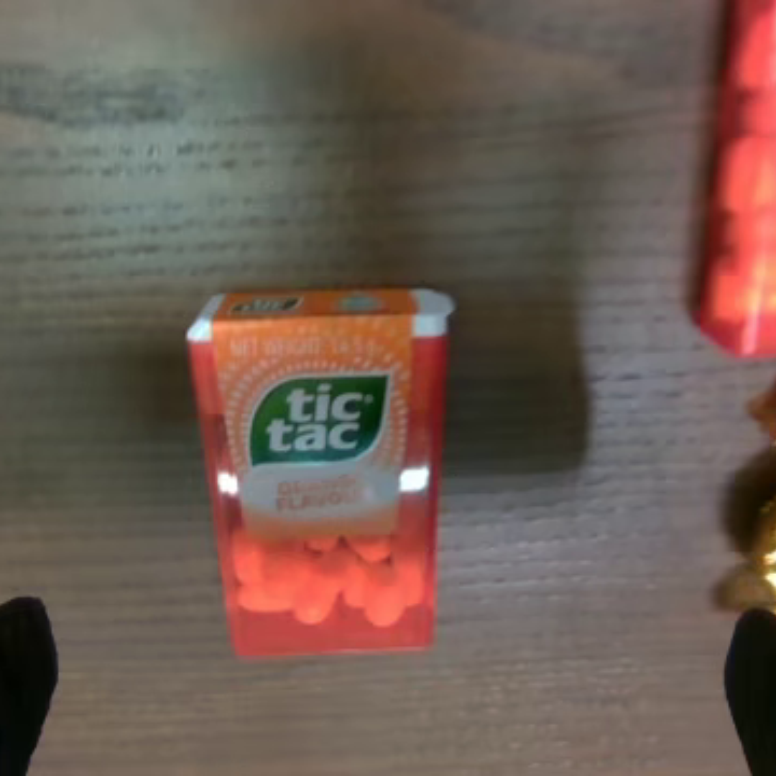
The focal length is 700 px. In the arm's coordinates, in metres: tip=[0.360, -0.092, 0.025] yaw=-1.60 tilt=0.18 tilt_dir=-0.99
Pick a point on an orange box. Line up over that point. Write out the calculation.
Orange box: pixel (326, 479)
Going straight down, the gripper lands at: (366, 562)
Offset right in the picture ≈ -0.006 m
Offset up in the picture ≈ 0.016 m
Picture right, in the arm's axes = (cos(yaw), sin(yaw)) = (cos(-1.60), sin(-1.60)) = (-0.029, -1.000)
Picture up, in the arm's axes = (-sin(yaw), cos(yaw)) = (1.000, -0.029)
Move = offset right × picture right + offset up × picture up = -0.006 × (-0.029, -1.000) + 0.016 × (1.000, -0.029) = (0.016, 0.006) m
Target = tip + move = (0.360, -0.092) + (0.016, 0.006) = (0.376, -0.086) m
Distance to move = √(0.016² + 0.006²) = 0.017 m
Lined up before moving (within 0.02 m)? 0.017 < 0.02, so yes
